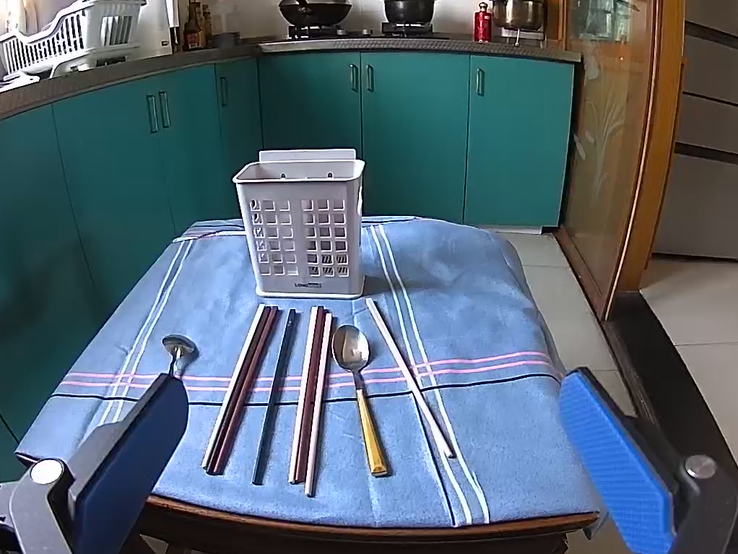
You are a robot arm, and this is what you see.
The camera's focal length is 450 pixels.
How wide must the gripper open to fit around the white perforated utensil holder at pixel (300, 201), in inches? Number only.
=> 5.4
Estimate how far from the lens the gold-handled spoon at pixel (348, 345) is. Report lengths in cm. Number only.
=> 44.2
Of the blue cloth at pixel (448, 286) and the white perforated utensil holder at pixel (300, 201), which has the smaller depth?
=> white perforated utensil holder
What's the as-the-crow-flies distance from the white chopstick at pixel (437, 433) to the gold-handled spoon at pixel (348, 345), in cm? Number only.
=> 13.2
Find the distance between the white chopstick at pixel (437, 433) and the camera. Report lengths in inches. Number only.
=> 14.0
